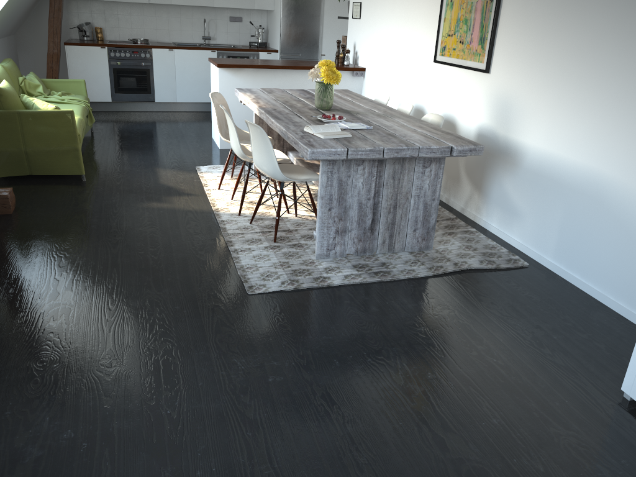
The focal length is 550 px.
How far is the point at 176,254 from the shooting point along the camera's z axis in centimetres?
352

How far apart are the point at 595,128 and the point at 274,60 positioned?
4186mm

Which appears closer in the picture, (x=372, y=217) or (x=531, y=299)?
(x=531, y=299)

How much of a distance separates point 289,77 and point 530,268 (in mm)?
3591

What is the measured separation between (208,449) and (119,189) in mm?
3194

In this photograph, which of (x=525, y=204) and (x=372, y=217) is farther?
(x=525, y=204)

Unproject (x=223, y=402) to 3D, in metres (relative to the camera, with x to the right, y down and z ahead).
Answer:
(-0.38, 0.67, 2.23)

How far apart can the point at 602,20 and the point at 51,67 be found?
271 inches

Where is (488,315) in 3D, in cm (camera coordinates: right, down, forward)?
(93, 42, 301)

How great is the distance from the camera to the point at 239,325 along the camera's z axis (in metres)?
2.78

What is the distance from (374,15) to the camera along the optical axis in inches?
234

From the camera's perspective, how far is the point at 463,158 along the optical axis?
451 cm

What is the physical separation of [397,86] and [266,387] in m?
4.00

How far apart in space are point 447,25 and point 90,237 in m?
3.25

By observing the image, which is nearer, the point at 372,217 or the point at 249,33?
the point at 372,217

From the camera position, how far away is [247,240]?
377 cm

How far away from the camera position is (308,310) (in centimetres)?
295

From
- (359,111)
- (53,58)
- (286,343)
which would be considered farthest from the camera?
(53,58)

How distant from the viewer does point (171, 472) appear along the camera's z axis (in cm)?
188

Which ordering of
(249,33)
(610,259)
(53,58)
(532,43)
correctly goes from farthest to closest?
(249,33), (53,58), (532,43), (610,259)

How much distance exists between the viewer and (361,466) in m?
1.96

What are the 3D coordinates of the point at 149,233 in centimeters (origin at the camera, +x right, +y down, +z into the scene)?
(-116, -4, 382)

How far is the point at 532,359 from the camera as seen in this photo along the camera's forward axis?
104 inches
